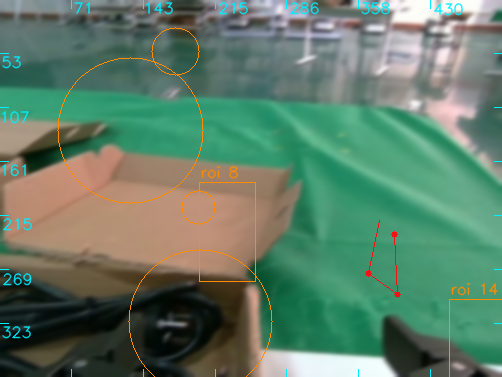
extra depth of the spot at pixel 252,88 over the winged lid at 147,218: 2.55m
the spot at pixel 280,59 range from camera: 3.56m
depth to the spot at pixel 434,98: 2.69m
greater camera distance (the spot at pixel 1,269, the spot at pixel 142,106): the spot at pixel 142,106
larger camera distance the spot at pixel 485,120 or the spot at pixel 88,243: the spot at pixel 485,120
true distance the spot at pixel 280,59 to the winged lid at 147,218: 3.51m
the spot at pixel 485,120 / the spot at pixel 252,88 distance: 1.77m
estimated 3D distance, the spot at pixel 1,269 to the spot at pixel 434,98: 3.03m
